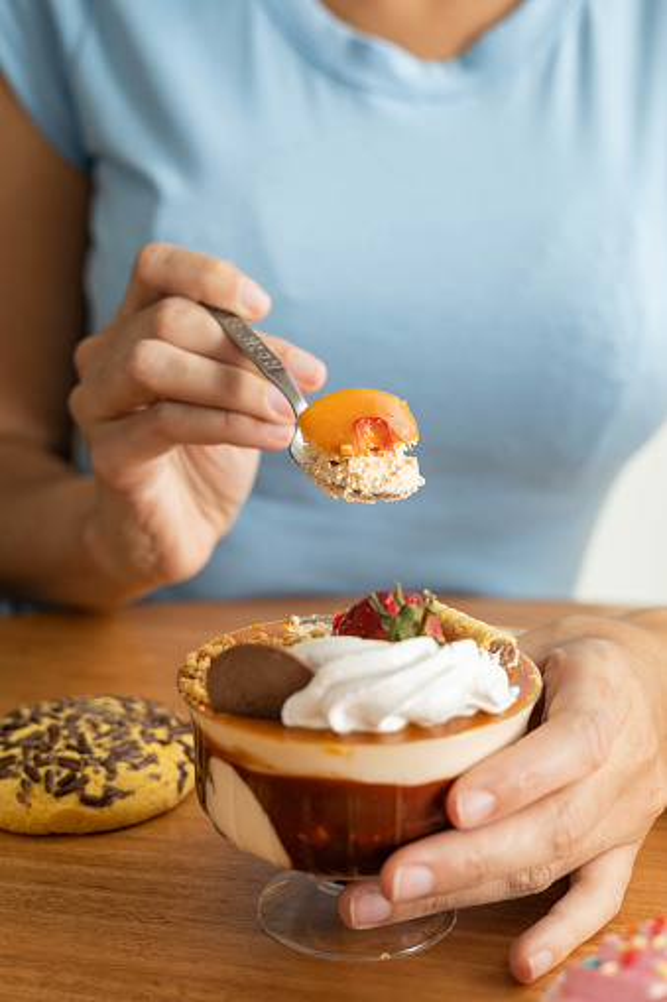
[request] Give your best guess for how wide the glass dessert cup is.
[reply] It's about 9.6 cm across.
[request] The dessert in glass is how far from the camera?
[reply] Roughly 44.7 cm from the viewpoint.
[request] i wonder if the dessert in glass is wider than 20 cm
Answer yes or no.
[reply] No.
